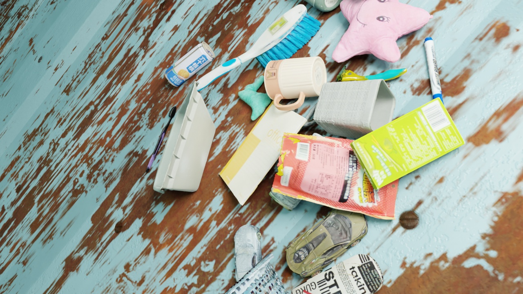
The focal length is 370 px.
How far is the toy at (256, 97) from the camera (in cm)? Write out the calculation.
Edges: (247, 85), (262, 113)
Real span parallel to the image plane ≈ 7.3 cm
Apparent span = √((262 − 247)² + (113 − 85)²) = 32 px
Distance from the camera = focal length × real span ÷ apparent span = 370 × 7.3 ÷ 32 = 84.4 cm
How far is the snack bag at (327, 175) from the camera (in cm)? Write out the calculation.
Edges: (278, 160), (397, 186)
Real span parallel to the image plane ≈ 20.6 cm
Apparent span = √((397 − 278)² + (186 − 160)²) = 122 px
Distance from the camera = focal length × real span ÷ apparent span = 370 × 20.6 ÷ 122 = 62.5 cm
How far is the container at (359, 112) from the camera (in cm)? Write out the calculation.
Edges: (315, 108), (394, 107)
Real span parallel to the image plane ≈ 14.3 cm
Apparent span = √((394 − 315)² + (108 − 107)²) = 79 px
Distance from the camera = focal length × real span ÷ apparent span = 370 × 14.3 ÷ 79 = 67.0 cm
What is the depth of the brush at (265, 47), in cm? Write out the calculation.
Edges: (198, 91), (306, 8)
Real span parallel to the image plane ≈ 30.3 cm
Apparent span = √((306 − 198)² + (91 − 8)²) = 136 px
Distance from the camera = focal length × real span ÷ apparent span = 370 × 30.3 ÷ 136 = 82.4 cm
